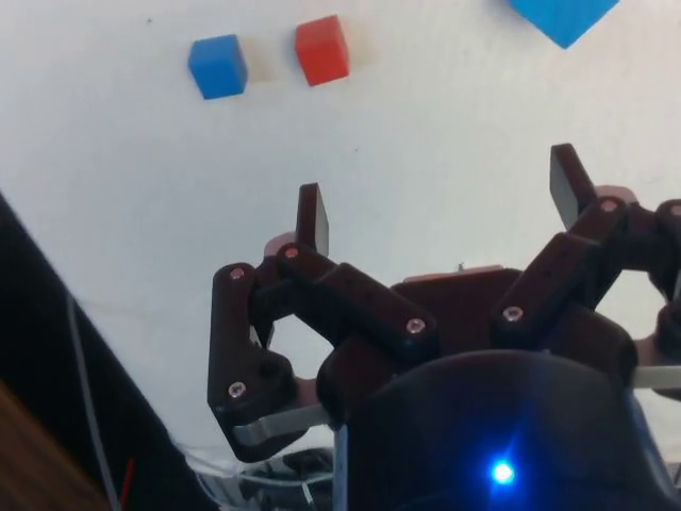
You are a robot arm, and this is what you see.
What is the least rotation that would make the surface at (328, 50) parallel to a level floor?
2 deg
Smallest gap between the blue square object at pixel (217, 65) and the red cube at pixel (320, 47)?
3.9cm
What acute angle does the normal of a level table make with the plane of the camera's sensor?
45 deg
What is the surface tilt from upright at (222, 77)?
85 deg
